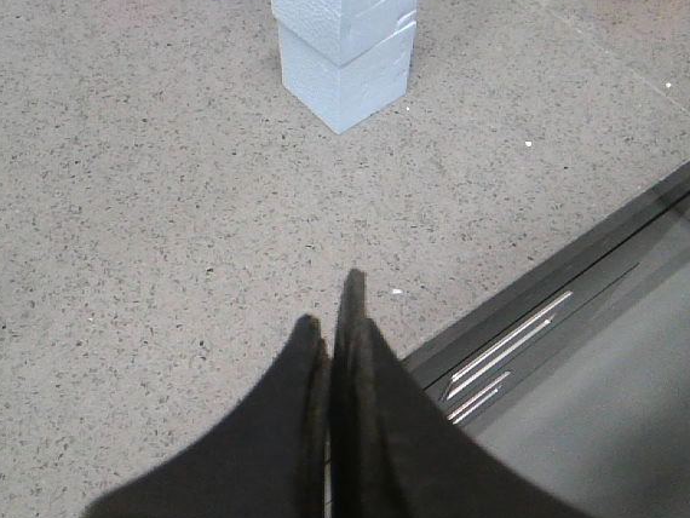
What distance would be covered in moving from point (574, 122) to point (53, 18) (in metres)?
0.371

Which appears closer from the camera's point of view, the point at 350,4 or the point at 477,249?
the point at 350,4

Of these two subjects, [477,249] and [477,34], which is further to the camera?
[477,34]

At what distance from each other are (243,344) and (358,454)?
0.751 ft

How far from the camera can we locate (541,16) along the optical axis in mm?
437

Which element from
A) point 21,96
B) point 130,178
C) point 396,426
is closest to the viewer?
point 396,426

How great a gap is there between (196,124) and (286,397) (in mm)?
320

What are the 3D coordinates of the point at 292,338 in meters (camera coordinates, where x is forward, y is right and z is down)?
(0.113, -0.010, 0.015)

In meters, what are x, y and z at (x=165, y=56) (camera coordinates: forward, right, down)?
(0.407, -0.125, -0.141)

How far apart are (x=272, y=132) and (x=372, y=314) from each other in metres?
0.139

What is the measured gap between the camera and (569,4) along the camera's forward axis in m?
0.445

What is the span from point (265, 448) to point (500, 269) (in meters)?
0.273

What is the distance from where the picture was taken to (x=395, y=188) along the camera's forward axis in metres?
0.355

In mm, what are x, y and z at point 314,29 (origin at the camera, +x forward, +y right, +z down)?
(321, -17, -126)

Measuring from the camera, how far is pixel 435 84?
0.400 metres

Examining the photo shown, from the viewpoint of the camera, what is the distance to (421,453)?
72mm

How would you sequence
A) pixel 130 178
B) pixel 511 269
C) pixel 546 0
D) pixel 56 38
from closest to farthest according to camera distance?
pixel 511 269
pixel 130 178
pixel 56 38
pixel 546 0

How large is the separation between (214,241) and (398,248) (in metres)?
0.104

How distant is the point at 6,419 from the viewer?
11.14 inches

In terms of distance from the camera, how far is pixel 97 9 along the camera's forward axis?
16.89 inches

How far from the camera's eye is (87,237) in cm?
33.2

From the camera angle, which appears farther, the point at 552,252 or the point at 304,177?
the point at 304,177

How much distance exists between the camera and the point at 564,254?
348 mm
